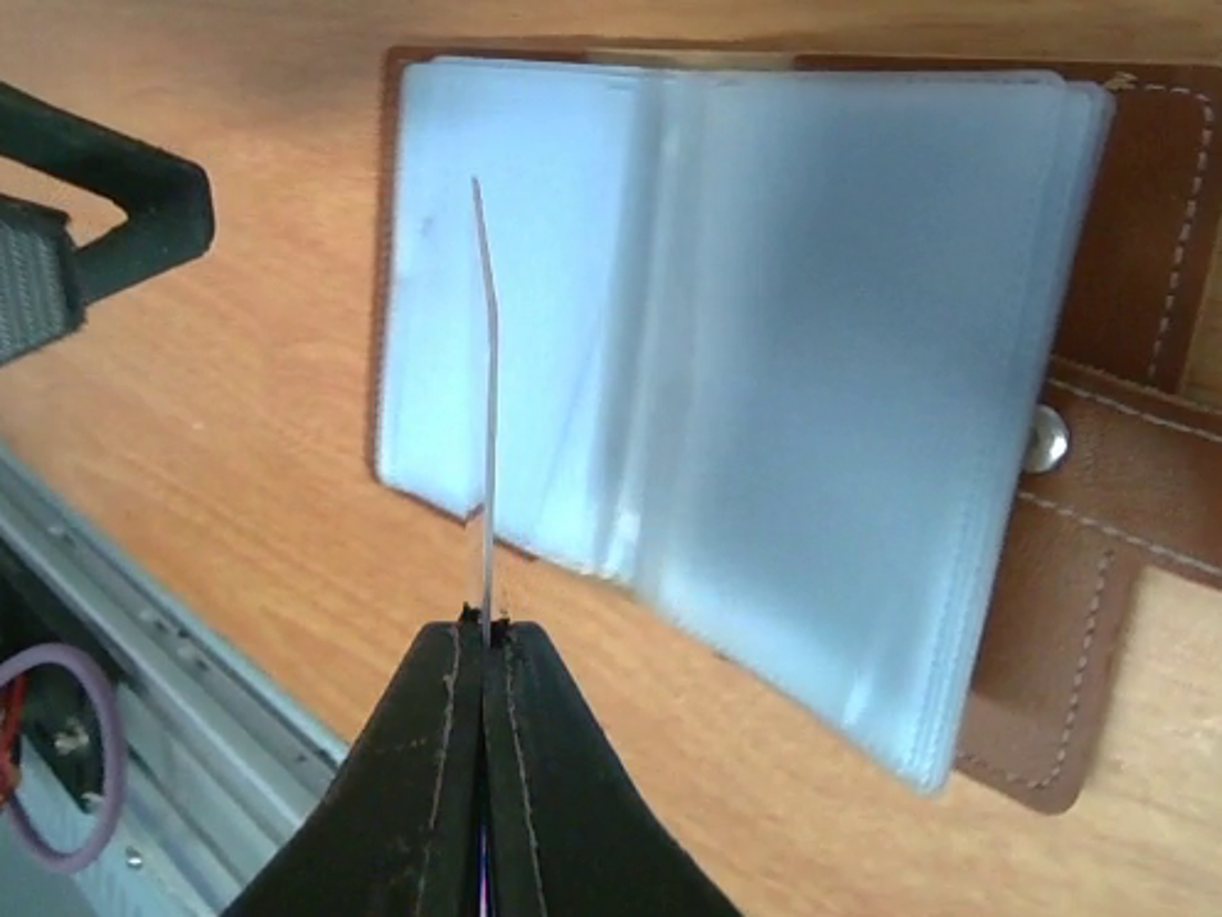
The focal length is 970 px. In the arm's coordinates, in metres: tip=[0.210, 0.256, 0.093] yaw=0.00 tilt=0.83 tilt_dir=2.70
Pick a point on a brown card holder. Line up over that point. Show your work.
Brown card holder: pixel (1159, 481)
Going straight down, the gripper lands at: (813, 513)
Gap right in the picture ≈ 0.042 m
Gap up in the picture ≈ 0.012 m
Picture right, in the arm's axes = (cos(yaw), sin(yaw)) = (cos(0.00), sin(0.00)) = (1.000, 0.000)
Picture up, in the arm's axes = (-sin(yaw), cos(yaw)) = (0.000, 1.000)
Move = gap right * picture right + gap up * picture up = 0.042 * (1.000, 0.000) + 0.012 * (0.000, 1.000) = (0.042, 0.012) m
Goal = tip + move = (0.210, 0.256) + (0.042, 0.012) = (0.252, 0.268) m
Length of the move = sqrt(0.042^2 + 0.012^2) = 0.044 m
Lined up before the move (within 0.02 m)? 0.044 >= 0.02, so no
